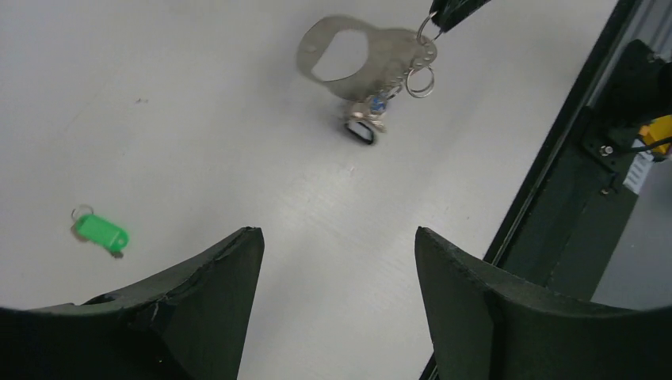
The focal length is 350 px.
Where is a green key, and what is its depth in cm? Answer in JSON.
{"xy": [94, 229], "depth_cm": 32.4}
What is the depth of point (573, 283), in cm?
42.4
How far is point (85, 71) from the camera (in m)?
0.339
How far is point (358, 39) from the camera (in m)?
0.396
